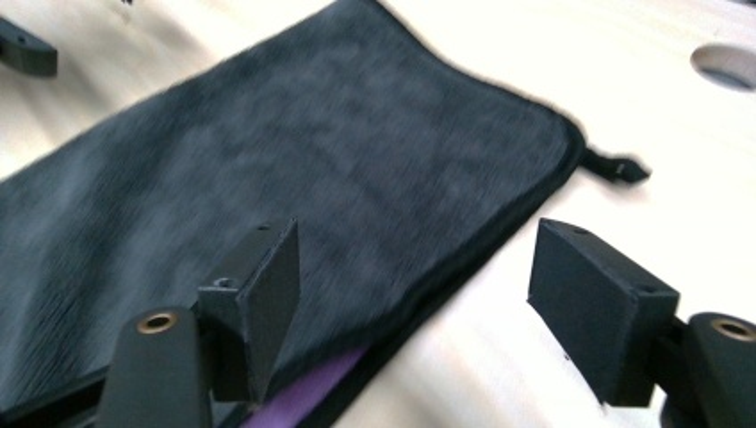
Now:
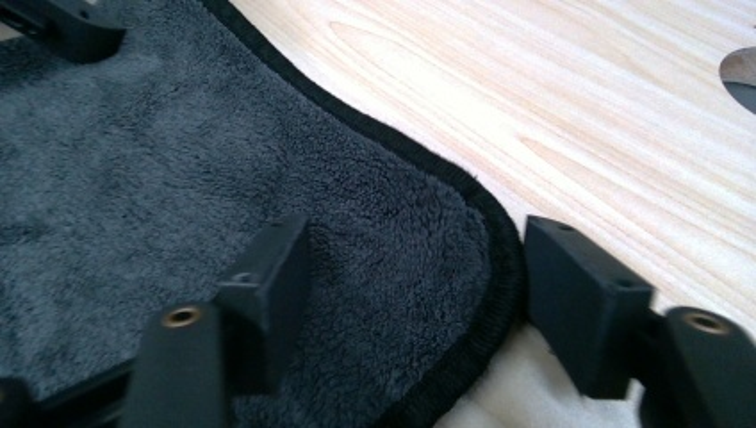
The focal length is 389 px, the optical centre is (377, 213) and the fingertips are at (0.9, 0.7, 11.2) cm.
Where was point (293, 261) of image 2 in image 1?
[482, 108]
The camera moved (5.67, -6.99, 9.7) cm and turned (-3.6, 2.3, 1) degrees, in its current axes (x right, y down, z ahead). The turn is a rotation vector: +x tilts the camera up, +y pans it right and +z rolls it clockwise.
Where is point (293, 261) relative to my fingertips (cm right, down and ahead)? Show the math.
Same point in image 1: (482, 108)
Lens distortion: small
Corrected for the turn = (482, 108) rotated by (3.6, -2.3, -1) degrees = (465, 81)
Shift in y = 81 - 261 = -180 px
Pixels from centre = 81 - 213 = -132 px
Depth = (focal length * move down - pixels from centre * move ahead) / shift = (389 * (-6.99) - (-132) * 9.7) / (-180) = (-2719.11 - (-1280.4)) / (-180) = -1438.71 / (-180) = 8.0 cm
Right of the camera = (x - centre x) * depth / focal length = (293 - 377) * 8.0 / 389 = -1.7 cm
Down from the camera = (y - centre y) * depth / focal length = (261 - 213) * 8.0 / 389 = 1.0 cm
From the fingertips = (right, down, depth) - fingertips = (-1.7, 1.0, 8.0) - (0.9, 0.7, 11.2) = (-2.6, 0.3, -3.2) cm
Between the fingers? maybe
